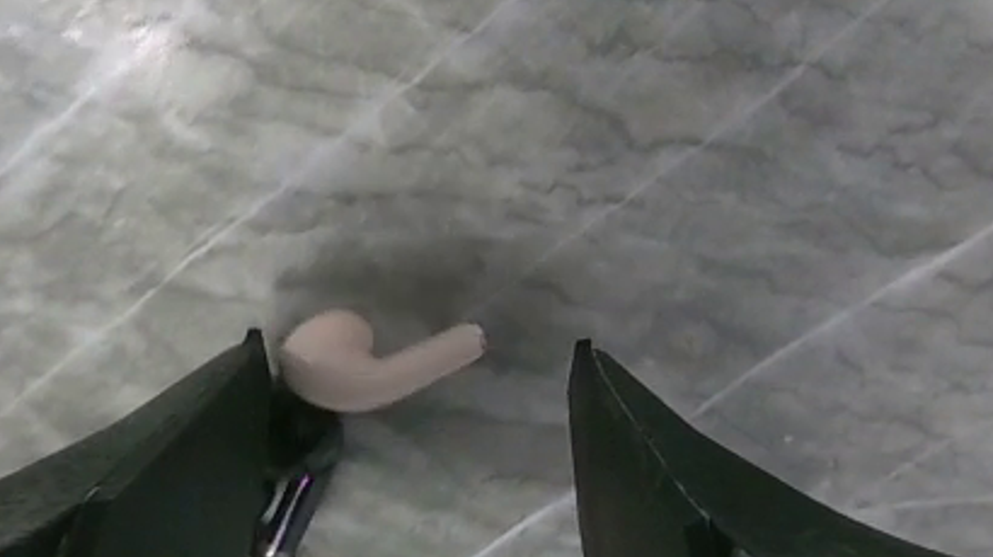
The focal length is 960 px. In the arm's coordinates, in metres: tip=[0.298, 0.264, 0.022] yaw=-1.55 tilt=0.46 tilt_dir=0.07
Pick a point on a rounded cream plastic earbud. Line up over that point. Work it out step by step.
Rounded cream plastic earbud: at (330, 369)
Spot straight below the gripper: (415, 363)
Error right in the picture ~ -0.013 m
Error up in the picture ~ 0.000 m
Picture right, in the arm's axes = (cos(yaw), sin(yaw)) = (cos(-1.55), sin(-1.55)) = (0.021, -1.000)
Picture up, in the arm's axes = (-sin(yaw), cos(yaw)) = (1.000, 0.021)
Move = error right * picture right + error up * picture up = -0.013 * (0.021, -1.000) + 0.000 * (1.000, 0.021) = (0.000, 0.013) m
New position = tip + move = (0.298, 0.264) + (0.000, 0.013) = (0.298, 0.277) m
Distance to move = sqrt(0.000**2 + 0.013**2) = 0.013 m
Lined up to begin with (within 0.02 m)? 0.013 < 0.02, so yes
